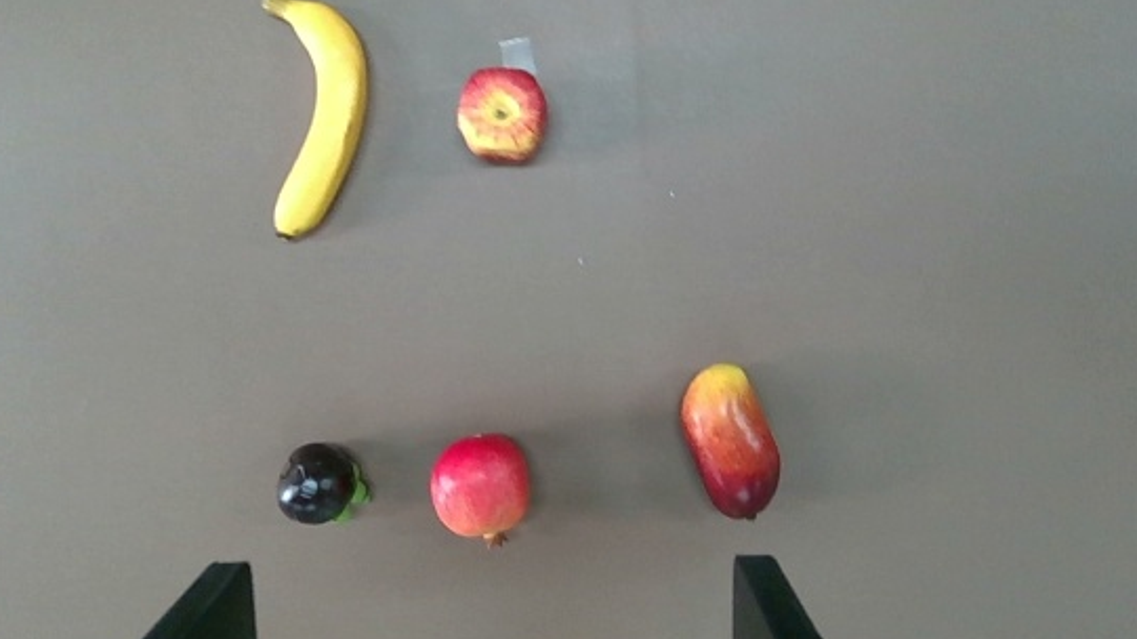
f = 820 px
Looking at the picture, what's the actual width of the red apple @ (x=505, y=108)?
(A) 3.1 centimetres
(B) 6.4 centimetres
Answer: (B)
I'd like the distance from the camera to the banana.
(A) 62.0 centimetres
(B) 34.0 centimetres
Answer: (A)
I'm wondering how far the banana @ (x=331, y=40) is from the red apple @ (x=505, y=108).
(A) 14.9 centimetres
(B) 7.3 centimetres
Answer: (A)
